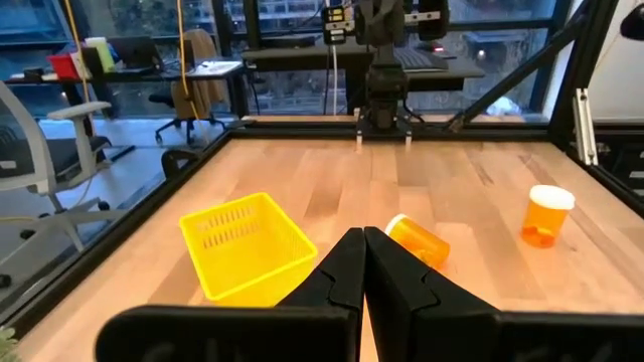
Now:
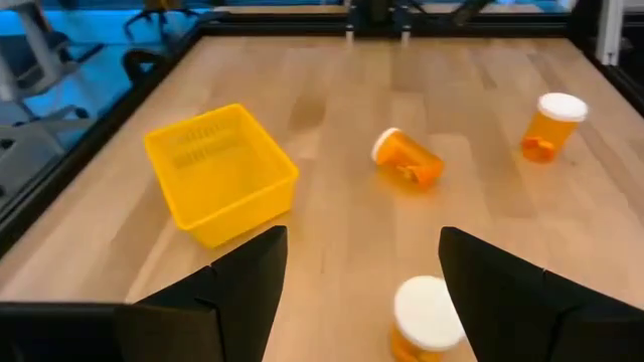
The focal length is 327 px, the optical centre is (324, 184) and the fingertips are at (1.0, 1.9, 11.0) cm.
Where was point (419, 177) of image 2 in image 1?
[427, 259]
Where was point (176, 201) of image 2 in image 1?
[206, 275]
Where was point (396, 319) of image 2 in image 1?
out of view
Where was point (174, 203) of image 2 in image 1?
[204, 276]
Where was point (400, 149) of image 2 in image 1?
[410, 234]
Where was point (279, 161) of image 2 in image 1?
[300, 242]
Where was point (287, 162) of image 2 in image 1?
[307, 242]
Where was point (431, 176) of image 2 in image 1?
[439, 259]
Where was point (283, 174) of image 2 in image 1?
[304, 253]
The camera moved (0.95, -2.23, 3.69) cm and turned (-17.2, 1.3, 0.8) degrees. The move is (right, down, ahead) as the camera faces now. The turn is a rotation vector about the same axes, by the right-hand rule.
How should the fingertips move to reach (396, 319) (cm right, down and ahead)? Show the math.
In image 1: out of view, so can't triangulate
Depth by eye ≈ 20.0 cm
Right of the camera = (x - centre x) · depth / focal length = (396 - 324) · 20.0 / 327 = 4.4 cm
Down from the camera = (y - centre y) · depth / focal length = (319 - 184) · 20.0 / 327 = 8.3 cm
Offset = (right, down, depth) - fingertips = (4.4, 8.3, 20.0) - (1.0, 1.9, 11.0) = (3.4, 6.4, 9.0) cm
Would the fingertips close on that exact spot? no
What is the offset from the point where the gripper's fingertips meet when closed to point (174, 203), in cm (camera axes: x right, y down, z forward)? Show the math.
In image 1: (204, 276)
Lens distortion: small
Corrected for the turn = (204, 276) rotated by (17.2, -1.3, -0.8) degrees = (201, 177)
Parallax in x = 201 - 174 = 27 px
Pixels from centre = 201 - 324 = -123 px
Depth = (focal length · move right - pixels from centre · move ahead) / parallax = (327 · 0.95 - (-123) · 3.69) / 27 = (310.65 - (-453.87)) / 27 = 764.52 / 27 = 28.3 cm
Right of the camera = (x - centre x) · depth / focal length = (174 - 324) · 28.3 / 327 = -13.0 cm
Down from the camera = (y - centre y) · depth / focal length = (203 - 184) · 28.3 / 327 = 1.6 cm
Offset = (right, down, depth) - fingertips = (-13.0, 1.6, 28.3) - (1.0, 1.9, 11.0) = (-14.0, -0.3, 17.3) cm
Would the fingertips close on that exact spot? no
